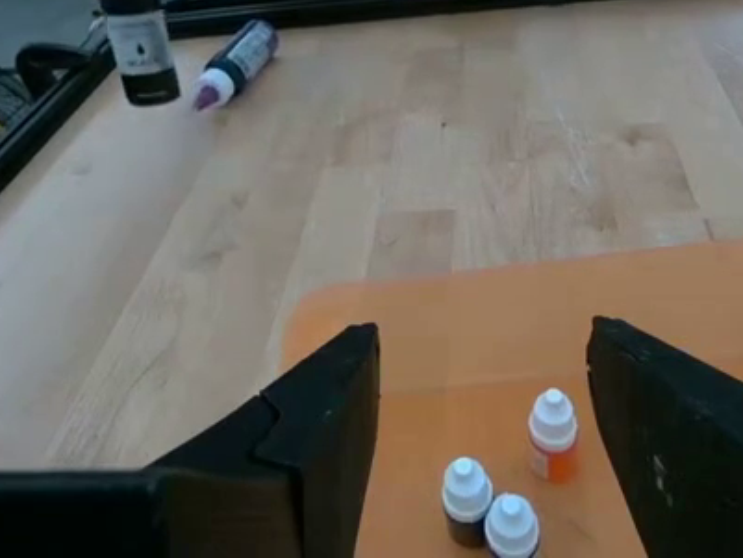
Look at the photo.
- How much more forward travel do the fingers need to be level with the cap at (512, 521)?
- Approximately 0.053 m.
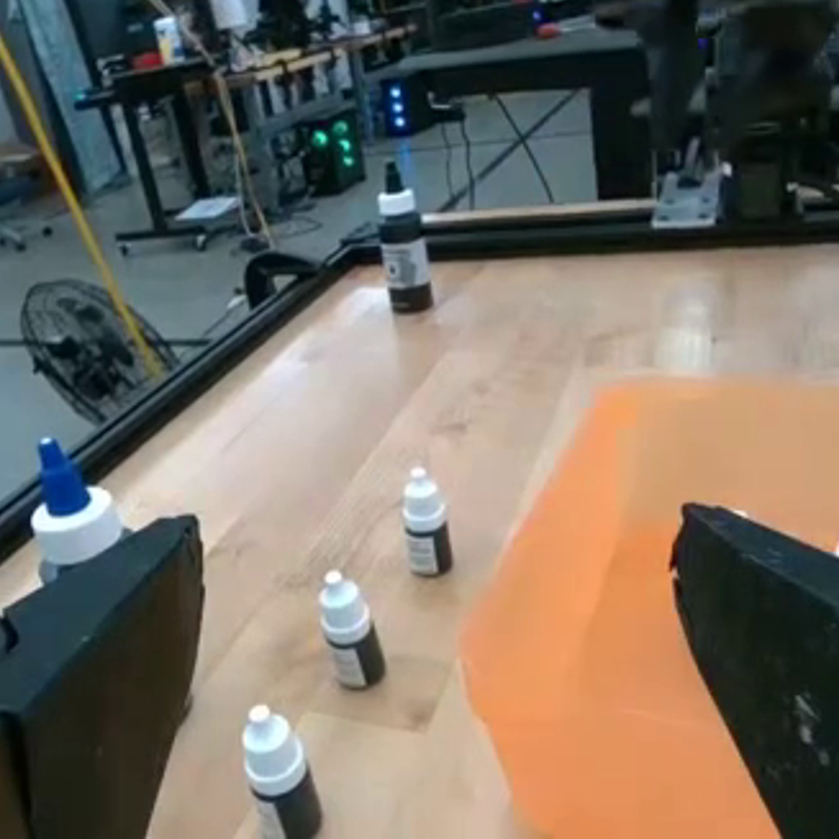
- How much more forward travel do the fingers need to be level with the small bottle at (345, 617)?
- Approximately 0.156 m.
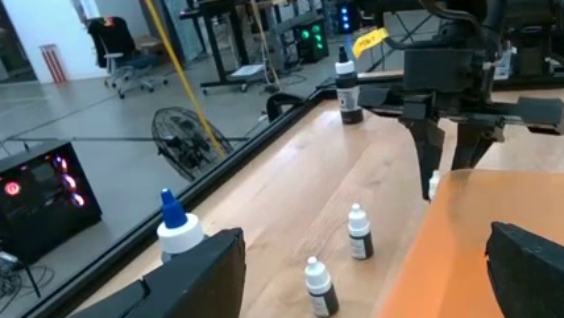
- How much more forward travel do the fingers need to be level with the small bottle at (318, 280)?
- Approximately 0.156 m.
